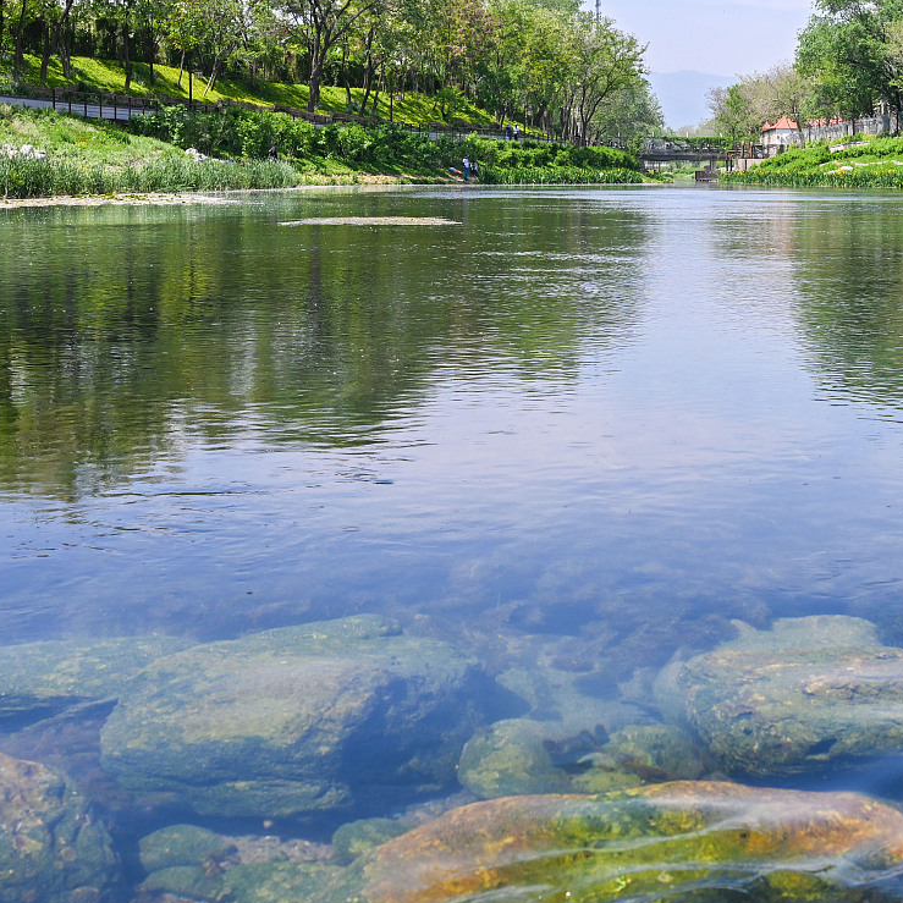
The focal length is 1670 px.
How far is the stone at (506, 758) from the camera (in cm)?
240.0
